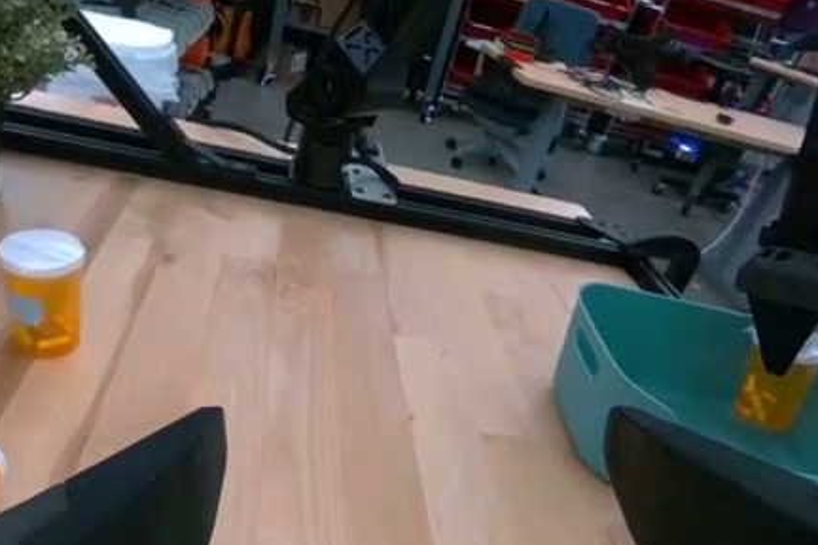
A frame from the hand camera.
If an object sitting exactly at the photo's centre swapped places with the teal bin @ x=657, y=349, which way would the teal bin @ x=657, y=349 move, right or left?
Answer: Left
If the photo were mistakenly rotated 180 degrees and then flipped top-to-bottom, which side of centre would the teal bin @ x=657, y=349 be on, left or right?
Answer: Left
